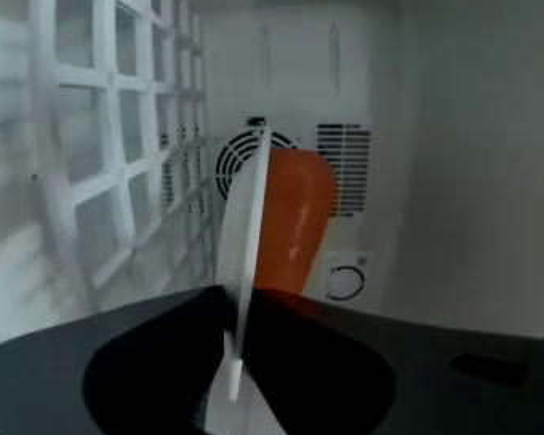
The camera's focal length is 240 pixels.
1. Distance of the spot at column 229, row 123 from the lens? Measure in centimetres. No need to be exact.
20
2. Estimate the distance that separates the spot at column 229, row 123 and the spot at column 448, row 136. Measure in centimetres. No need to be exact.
20
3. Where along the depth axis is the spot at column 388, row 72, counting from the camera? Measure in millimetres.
181
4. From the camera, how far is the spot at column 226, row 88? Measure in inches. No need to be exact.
7
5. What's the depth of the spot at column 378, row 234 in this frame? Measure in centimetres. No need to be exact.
24
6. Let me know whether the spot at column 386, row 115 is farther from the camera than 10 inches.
Nope.
